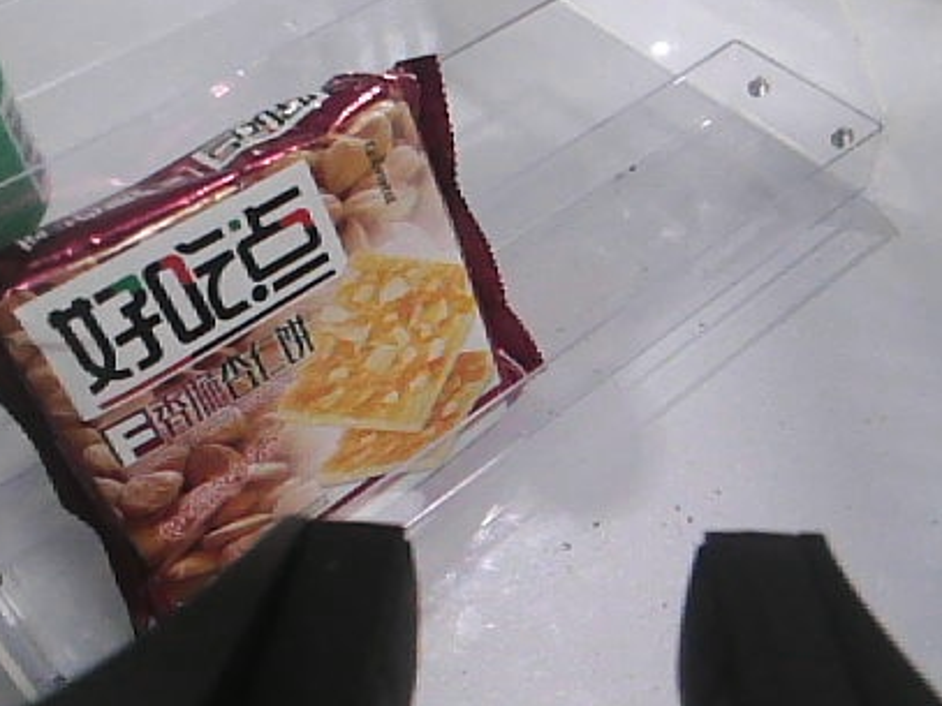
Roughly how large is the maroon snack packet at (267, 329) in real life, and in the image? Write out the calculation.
True size ≈ 13.5 cm
Edges: (41, 455), (471, 217)
Size in pixels = √((471 - 41)² + (455 - 217)²) = 491 px
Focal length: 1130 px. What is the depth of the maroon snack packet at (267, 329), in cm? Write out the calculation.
Distance = focal length × true size / size in pixels = 1130 × 13.5 / 491 = 31.1 cm
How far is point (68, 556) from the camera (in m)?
0.363
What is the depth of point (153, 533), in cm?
31.0
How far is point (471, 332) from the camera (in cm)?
35.7
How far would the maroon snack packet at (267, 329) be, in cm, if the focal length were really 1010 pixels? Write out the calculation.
Distance = focal length × true size / size in pixels = 1010 × 13.5 / 491 = 27.8 cm
